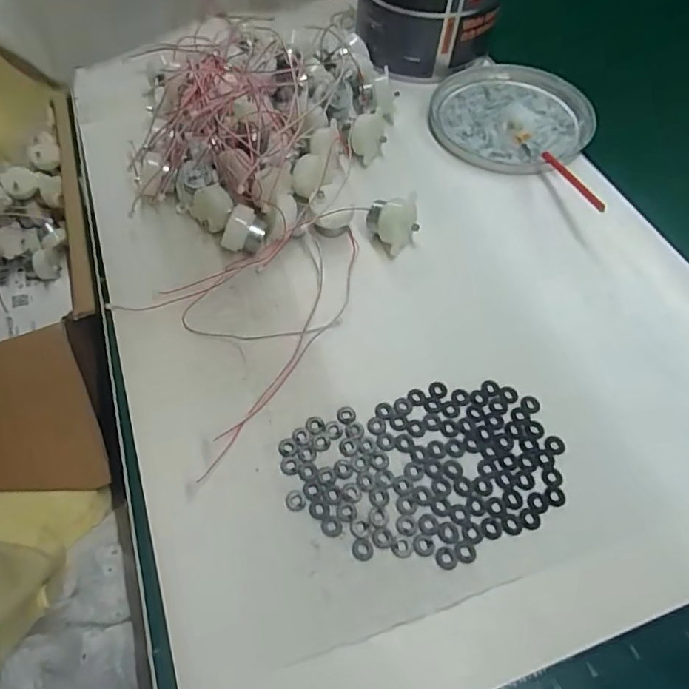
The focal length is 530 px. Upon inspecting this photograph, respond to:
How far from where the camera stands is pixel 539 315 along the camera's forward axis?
0.361 metres

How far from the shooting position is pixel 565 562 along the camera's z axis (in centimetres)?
28.2

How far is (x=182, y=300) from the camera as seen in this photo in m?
0.337

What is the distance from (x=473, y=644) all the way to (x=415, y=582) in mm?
34

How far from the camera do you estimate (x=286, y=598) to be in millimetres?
263

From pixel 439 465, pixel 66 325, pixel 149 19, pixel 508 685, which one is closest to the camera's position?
pixel 149 19

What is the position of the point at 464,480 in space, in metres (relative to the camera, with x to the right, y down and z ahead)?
(0.063, 0.072, 0.298)

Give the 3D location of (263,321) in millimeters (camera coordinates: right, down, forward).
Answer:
(-54, -16, 341)

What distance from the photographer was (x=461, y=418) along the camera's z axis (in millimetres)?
316

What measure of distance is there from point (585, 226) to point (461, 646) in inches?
11.09

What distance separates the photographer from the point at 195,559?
0.879 ft

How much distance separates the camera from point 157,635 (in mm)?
253

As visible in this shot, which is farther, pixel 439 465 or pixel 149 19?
pixel 439 465

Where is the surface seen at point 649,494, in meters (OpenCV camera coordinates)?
(0.158, 0.077, 0.303)

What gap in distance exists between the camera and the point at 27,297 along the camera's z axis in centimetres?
51.4

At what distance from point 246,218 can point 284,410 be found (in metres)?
0.134

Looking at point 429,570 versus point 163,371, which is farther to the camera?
point 163,371

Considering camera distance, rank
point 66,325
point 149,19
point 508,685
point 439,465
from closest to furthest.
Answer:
point 149,19 < point 508,685 < point 439,465 < point 66,325

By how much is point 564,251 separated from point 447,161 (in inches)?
4.59

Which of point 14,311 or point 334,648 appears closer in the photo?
point 334,648

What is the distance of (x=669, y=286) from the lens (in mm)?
368

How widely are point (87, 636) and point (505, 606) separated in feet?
0.779
